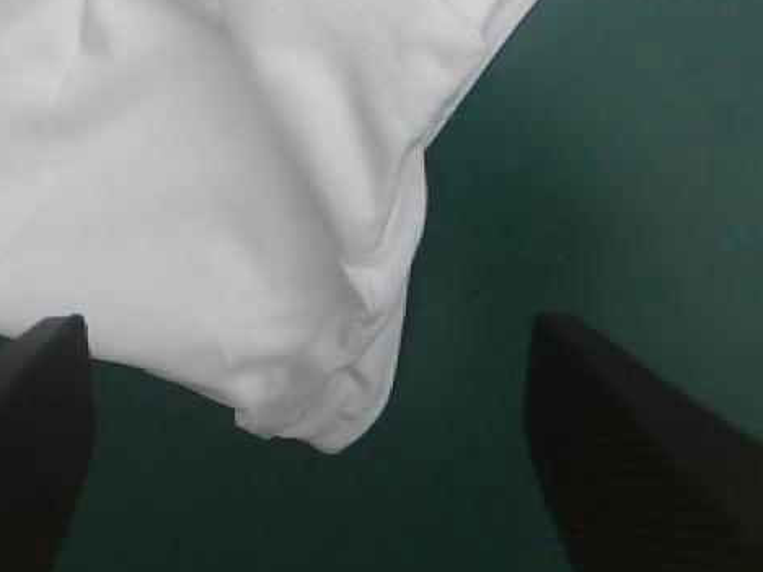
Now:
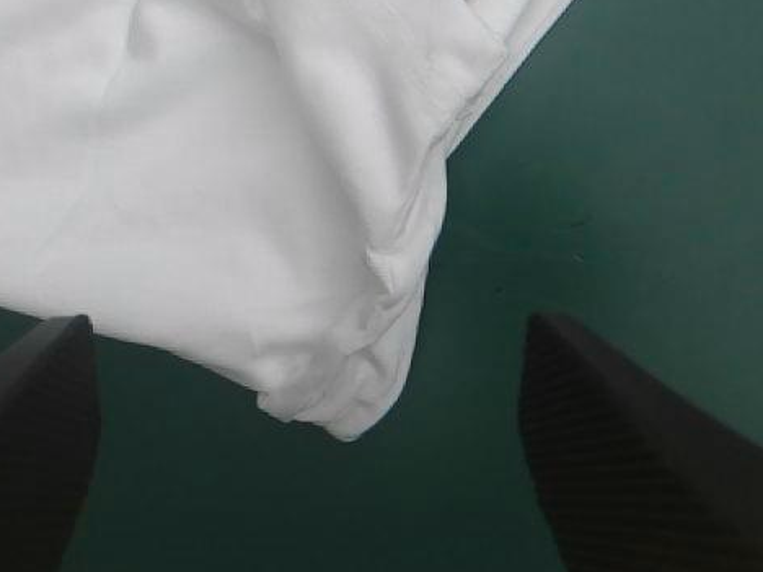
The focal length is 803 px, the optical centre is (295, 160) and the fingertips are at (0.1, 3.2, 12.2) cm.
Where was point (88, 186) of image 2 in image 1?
[46, 194]
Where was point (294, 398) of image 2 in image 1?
[275, 416]
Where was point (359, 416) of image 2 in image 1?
[343, 430]
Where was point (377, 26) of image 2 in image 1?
[342, 22]
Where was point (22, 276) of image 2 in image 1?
out of view
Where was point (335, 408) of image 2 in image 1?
[318, 423]
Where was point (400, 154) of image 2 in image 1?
[373, 160]
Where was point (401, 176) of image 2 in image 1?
[376, 185]
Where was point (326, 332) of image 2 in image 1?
[304, 346]
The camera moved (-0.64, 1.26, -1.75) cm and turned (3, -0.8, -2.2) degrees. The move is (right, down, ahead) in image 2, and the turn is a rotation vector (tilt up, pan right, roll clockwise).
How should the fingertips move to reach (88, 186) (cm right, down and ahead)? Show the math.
In image 1: (46, 194)
Lens distortion: small
Corrected for the turn = (46, 194) rotated by (-3, 0.8, 2.2) degrees = (56, 227)
Disparity in y = 227 - 186 = 41 px
Pixels from centre = 227 - 160 = 67 px
Depth = (focal length * move down - pixels from centre * move ahead) / disparity = (803 * 1.26 - 67 * (-1.75)) / 41 = (1011.78 - (-117.25)) / 41 = 1129.03 / 41 = 27.5 cm
Right of the camera = (x - centre x) * depth / focal length = (88 - 295) * 27.5 / 803 = -7.1 cm
Down from the camera = (y - centre y) * depth / focal length = (186 - 160) * 27.5 / 803 = 0.9 cm
Offset = (right, down, depth) - fingertips = (-7.1, 0.9, 27.5) - (0.1, 3.2, 12.2) = (-7.2, -2.3, 15.3) cm
Would closing now pinch that exact spot? no
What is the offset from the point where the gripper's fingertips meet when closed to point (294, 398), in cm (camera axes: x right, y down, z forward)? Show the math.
In image 1: (275, 416)
Lens distortion: small
Corrected for the turn = (275, 416) rotated by (-3, 0.8, 2.2) degrees = (275, 462)
Disparity in y = 462 - 398 = 64 px
Pixels from centre = 462 - 160 = 302 px
Depth = (focal length * move down - pixels from centre * move ahead) / disparity = (803 * 1.26 - 302 * (-1.75)) / 64 = (1011.78 - (-528.5)) / 64 = 1540.28 / 64 = 24.1 cm
Right of the camera = (x - centre x) * depth / focal length = (294 - 295) * 24.1 / 803 = 0.0 cm
Down from the camera = (y - centre y) * depth / focal length = (398 - 160) * 24.1 / 803 = 7.1 cm
Offset = (right, down, depth) - fingertips = (0.0, 7.1, 24.1) - (0.1, 3.2, 12.2) = (-0.1, 3.9, 11.9) cm
Would closing now pinch that exact spot? no
